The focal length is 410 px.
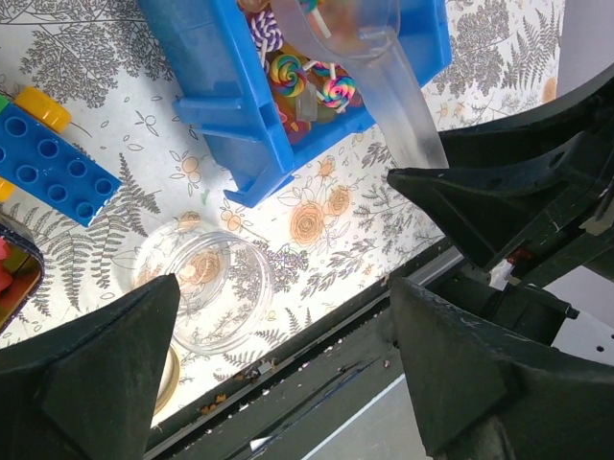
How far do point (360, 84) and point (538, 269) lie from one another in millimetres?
127

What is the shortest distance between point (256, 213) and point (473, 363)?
0.28 meters

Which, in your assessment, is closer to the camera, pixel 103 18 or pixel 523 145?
pixel 523 145

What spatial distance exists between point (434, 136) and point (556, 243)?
8.5 centimetres

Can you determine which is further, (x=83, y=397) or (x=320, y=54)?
(x=320, y=54)

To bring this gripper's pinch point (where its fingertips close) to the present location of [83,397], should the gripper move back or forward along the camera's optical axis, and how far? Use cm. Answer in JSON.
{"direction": "back", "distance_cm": 7.2}

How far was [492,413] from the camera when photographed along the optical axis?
7.5cm

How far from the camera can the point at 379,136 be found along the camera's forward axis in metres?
0.42

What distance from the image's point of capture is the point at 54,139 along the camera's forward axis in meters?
0.20

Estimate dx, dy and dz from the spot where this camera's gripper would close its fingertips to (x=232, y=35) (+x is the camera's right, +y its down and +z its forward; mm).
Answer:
(-23, -105, 29)

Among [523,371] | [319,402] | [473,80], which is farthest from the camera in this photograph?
[473,80]

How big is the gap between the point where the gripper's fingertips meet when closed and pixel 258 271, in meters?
0.22

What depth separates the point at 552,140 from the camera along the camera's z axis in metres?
0.20

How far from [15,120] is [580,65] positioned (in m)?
0.71

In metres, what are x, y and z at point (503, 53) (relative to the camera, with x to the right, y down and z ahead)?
(0.240, -0.217, 0.515)

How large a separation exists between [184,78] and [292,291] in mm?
217

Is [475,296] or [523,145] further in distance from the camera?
[475,296]

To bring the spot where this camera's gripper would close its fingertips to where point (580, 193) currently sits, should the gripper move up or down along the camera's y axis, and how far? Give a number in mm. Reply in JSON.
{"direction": "up", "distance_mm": 34}

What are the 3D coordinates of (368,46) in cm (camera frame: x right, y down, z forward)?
(2.9, -8.7, 19.8)

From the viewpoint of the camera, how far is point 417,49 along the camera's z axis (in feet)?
0.91

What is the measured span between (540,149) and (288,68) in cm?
15.8

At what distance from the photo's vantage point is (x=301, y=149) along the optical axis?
0.956 ft

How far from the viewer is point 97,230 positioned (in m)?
0.27

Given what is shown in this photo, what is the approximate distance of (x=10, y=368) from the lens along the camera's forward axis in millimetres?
63

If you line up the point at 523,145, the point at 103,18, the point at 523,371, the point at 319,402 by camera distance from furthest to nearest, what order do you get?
the point at 319,402 > the point at 103,18 > the point at 523,145 > the point at 523,371

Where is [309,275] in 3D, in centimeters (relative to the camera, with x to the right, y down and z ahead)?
(0.2, 4.4, 40.3)

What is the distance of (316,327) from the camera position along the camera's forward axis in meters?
0.45
